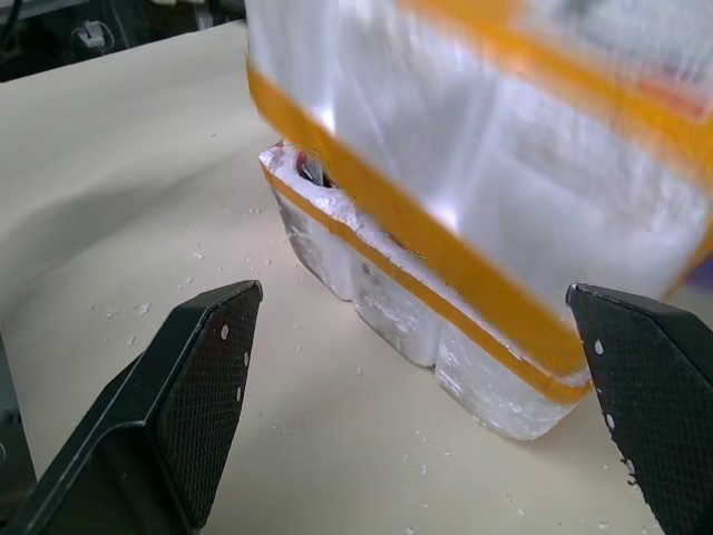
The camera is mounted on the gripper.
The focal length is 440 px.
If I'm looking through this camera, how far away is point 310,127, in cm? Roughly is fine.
The camera is 23 centimeters from point 310,127.
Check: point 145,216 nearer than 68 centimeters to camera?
Yep
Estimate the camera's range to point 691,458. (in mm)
Approximately 65 millimeters.
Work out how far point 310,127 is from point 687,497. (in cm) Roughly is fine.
approx 21 centimeters
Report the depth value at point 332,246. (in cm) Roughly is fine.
Depth: 30 centimeters.
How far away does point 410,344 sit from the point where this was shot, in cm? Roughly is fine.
29 centimeters or so.
